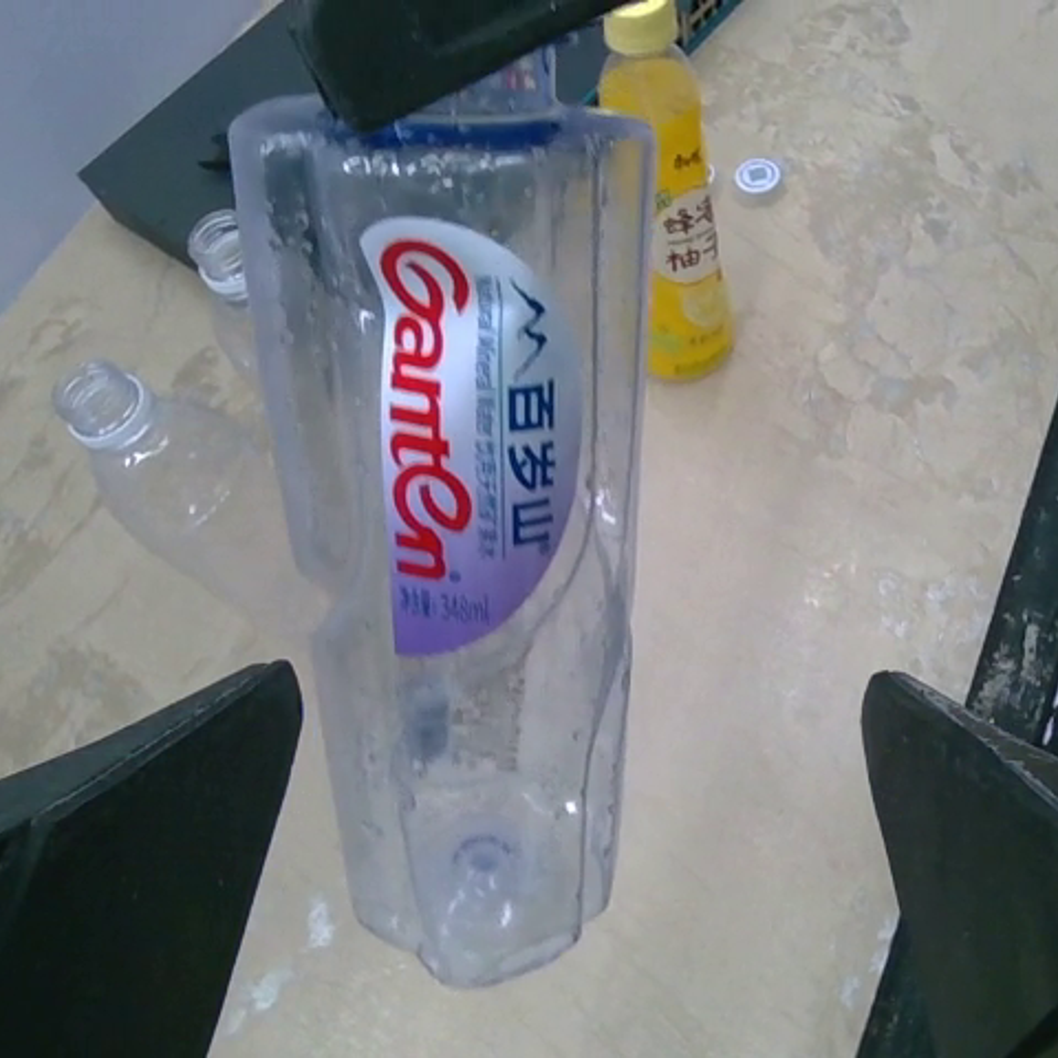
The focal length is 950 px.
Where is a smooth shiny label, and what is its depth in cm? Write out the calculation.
Pixel: (479, 375)
Edges: (382, 438), (580, 422)
Span in pixels = √((580 - 382)² + (438 - 422)²) = 199 px
Actual span ≈ 2.9 cm
Distance from the camera = focal length · actual span / span in pixels = 950 · 2.9 / 199 = 13.8 cm
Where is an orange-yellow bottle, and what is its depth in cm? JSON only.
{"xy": [649, 82], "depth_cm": 40.8}
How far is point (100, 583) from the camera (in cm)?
56.3
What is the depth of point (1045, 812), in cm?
9.0
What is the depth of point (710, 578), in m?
0.504
